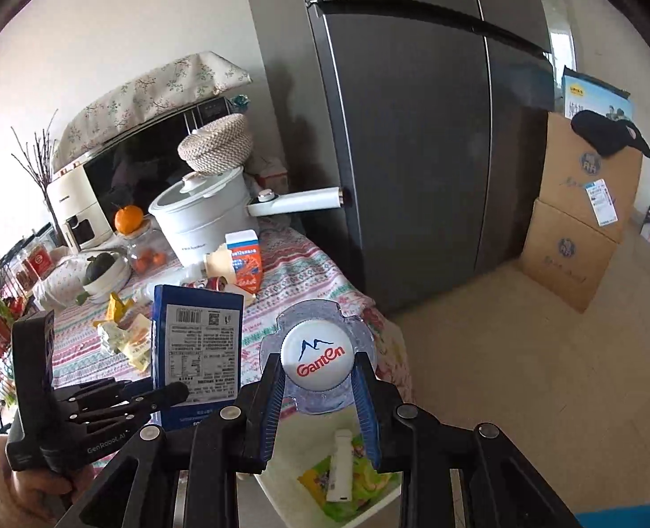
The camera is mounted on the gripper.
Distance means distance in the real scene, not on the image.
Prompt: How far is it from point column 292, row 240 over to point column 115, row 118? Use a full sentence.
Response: The Euclidean distance from point column 292, row 240 to point column 115, row 118 measures 576 mm.

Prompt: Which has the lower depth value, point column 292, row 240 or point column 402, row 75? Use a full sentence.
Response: Checking point column 292, row 240 against point column 402, row 75, the one with less depth is point column 402, row 75.

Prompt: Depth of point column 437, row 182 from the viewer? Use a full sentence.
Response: From the lens, point column 437, row 182 is about 568 mm away.

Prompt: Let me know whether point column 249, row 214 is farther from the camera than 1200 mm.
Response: no

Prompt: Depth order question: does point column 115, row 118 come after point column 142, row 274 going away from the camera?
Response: no

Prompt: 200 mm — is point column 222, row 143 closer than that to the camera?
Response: no

